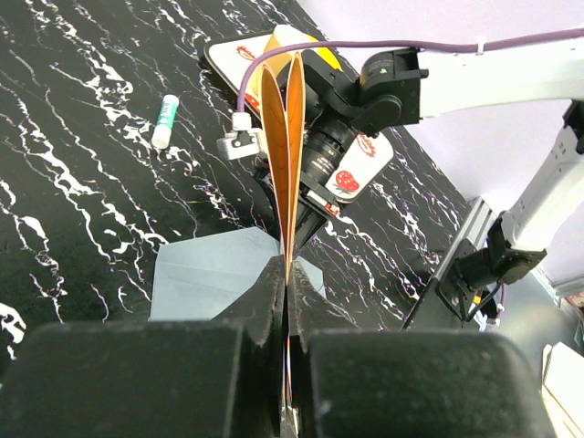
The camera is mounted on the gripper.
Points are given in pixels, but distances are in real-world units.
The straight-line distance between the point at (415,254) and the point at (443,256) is 8 centimeters.
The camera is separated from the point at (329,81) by 39 centimeters.
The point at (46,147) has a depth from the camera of 37 centimeters.
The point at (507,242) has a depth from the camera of 55 centimeters.
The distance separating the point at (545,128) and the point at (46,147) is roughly 90 centimeters.
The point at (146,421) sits 3 centimeters from the camera.
